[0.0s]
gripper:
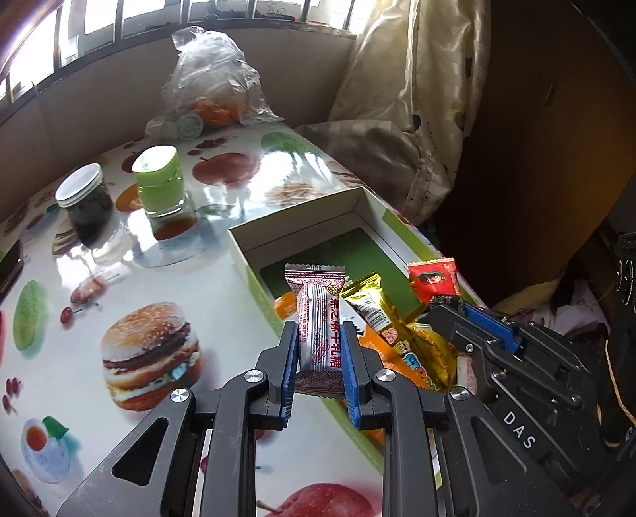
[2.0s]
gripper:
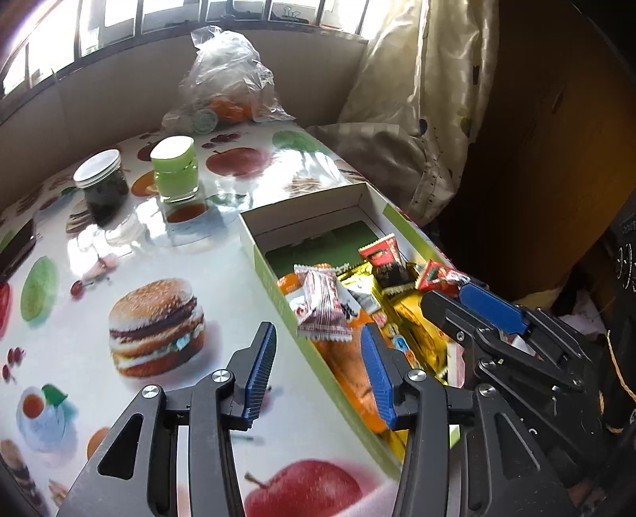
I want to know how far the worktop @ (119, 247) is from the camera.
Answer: 19.6 centimeters
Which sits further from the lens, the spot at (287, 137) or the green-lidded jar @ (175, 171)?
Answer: the spot at (287, 137)
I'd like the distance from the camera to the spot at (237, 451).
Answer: 12.4 centimeters
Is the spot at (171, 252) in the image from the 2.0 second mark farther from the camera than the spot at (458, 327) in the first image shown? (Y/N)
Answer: Y
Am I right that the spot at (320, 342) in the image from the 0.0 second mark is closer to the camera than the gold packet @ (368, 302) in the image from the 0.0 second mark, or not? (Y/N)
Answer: Y
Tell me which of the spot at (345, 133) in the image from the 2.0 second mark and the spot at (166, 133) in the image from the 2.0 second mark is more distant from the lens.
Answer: the spot at (345, 133) in the image from the 2.0 second mark
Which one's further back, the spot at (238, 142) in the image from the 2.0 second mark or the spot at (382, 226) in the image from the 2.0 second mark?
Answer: the spot at (238, 142) in the image from the 2.0 second mark
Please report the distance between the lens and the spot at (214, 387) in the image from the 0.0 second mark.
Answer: 14.5 centimeters
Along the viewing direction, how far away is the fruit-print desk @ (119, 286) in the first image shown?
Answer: 17.1 centimeters
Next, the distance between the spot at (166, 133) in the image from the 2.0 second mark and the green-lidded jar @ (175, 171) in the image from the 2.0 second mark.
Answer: 22.4 centimeters
